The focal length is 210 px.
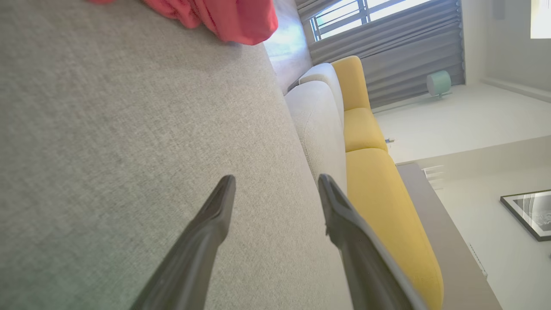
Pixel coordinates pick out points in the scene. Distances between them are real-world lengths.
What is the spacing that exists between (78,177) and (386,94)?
392.4cm

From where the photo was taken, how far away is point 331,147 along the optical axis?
844mm

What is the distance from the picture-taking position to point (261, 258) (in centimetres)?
19.4

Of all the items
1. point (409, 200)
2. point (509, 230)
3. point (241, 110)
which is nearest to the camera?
point (241, 110)

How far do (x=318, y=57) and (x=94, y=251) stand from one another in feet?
12.346

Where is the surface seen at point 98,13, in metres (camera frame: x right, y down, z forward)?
(-0.095, -0.082, 0.107)

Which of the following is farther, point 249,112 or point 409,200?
point 409,200

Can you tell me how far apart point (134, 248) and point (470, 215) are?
202.4 cm

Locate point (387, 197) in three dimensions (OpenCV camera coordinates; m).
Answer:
(0.586, 0.177, 1.094)

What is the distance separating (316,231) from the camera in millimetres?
357

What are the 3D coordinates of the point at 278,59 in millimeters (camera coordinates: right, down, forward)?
(27, -853, 1704)

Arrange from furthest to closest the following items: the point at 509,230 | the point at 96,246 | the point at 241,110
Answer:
1. the point at 509,230
2. the point at 241,110
3. the point at 96,246

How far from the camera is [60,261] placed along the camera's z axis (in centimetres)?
8.1

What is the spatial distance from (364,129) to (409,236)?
4.305 ft

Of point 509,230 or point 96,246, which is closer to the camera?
point 96,246

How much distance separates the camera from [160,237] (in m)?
0.118

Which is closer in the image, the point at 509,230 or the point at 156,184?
the point at 156,184

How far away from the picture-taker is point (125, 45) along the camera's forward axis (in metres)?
0.118

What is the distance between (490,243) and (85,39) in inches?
75.00

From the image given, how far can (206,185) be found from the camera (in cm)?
15.3

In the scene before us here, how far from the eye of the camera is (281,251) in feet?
0.753

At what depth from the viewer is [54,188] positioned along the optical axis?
0.083 m

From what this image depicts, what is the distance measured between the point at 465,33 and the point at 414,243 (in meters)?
3.437
